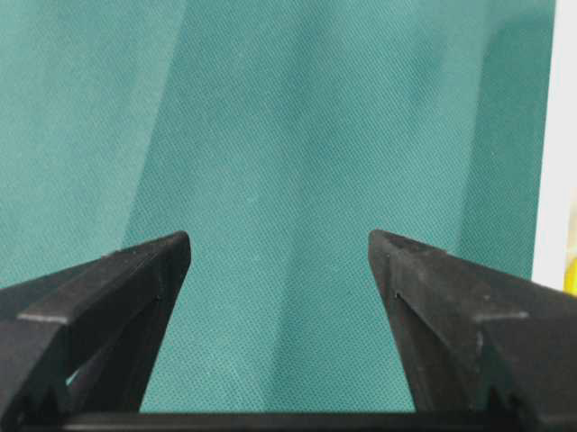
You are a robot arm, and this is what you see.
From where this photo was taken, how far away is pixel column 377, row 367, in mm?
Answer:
227
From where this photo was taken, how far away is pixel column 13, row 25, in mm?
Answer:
230
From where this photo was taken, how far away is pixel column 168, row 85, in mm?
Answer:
236
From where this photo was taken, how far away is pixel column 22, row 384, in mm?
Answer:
79
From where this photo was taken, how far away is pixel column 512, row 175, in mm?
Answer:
250
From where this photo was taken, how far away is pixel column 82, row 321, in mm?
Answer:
95
